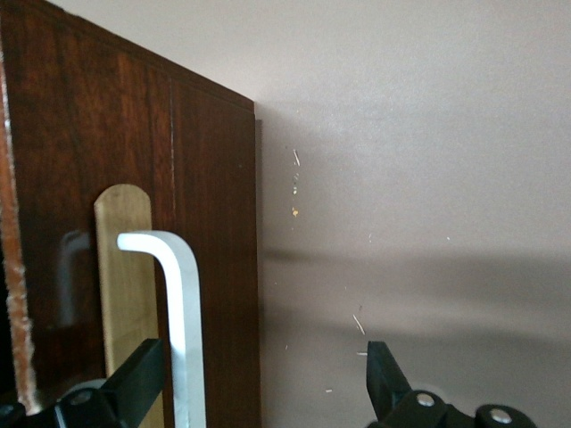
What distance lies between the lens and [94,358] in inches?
5.51

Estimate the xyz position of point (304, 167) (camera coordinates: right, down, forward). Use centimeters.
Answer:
(1.3, -4.1, 27.9)

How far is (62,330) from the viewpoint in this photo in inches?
5.00

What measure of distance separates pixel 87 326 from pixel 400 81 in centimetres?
24.0

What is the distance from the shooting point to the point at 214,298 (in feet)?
0.752

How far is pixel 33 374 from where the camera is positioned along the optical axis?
0.118 metres

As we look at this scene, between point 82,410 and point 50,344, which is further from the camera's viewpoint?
point 50,344

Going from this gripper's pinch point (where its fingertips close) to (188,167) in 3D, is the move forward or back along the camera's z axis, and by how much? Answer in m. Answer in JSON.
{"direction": "forward", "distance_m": 0.037}

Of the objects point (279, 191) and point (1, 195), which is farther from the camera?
point (279, 191)

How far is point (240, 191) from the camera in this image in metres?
0.264

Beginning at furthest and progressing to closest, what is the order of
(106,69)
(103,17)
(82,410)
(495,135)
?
1. (103,17)
2. (495,135)
3. (106,69)
4. (82,410)

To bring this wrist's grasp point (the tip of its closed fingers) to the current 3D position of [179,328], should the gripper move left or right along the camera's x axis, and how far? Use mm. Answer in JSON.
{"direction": "left", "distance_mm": 34}

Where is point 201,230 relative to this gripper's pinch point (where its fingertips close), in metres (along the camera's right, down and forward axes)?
(-0.044, -0.054, 0.050)

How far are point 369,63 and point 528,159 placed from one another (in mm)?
126

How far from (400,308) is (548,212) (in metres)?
0.117

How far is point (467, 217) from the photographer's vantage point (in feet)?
0.782

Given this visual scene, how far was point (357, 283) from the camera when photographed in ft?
0.890

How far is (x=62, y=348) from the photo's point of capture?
127mm

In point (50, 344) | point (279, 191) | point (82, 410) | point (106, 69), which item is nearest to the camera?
point (82, 410)

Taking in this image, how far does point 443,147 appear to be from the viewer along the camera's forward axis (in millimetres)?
240

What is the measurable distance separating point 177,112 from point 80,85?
6.1 cm

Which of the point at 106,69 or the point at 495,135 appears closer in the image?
the point at 106,69

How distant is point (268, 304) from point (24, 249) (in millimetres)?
210

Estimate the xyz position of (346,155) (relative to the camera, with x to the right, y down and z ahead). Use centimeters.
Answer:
(4.5, -4.8, 26.5)

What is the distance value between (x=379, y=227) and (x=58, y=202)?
0.205 m

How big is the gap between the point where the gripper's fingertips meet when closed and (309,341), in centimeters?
13.7

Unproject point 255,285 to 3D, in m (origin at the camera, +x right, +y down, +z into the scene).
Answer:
(-0.028, 0.058, 0.296)
